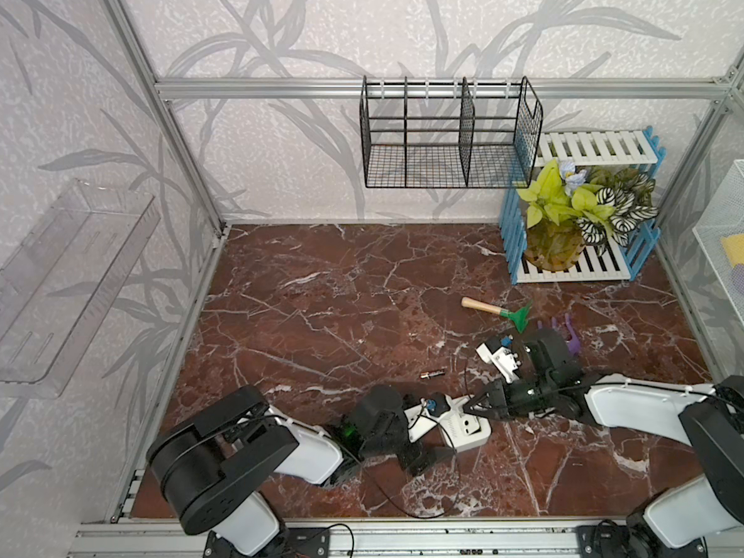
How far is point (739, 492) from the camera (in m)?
0.453
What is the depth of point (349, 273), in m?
1.126
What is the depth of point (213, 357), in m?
0.983
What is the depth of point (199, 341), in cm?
100.9
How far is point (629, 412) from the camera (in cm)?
59.3
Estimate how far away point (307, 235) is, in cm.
121.5
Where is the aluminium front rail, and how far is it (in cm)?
(364, 552), 76.6 cm
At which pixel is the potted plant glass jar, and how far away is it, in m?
(575, 211), 0.917 m
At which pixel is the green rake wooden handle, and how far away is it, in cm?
(519, 316), 104.5 cm
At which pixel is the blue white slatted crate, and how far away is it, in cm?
(620, 258), 113.4 cm
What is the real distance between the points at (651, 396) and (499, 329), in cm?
47.5
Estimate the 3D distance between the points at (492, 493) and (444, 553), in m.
0.125
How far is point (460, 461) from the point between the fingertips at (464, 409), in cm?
9.4
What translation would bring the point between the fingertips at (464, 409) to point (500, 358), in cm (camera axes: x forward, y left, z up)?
-1.1, -6.4, 9.7
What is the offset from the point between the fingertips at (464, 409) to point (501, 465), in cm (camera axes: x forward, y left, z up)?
-0.7, -6.7, -9.8
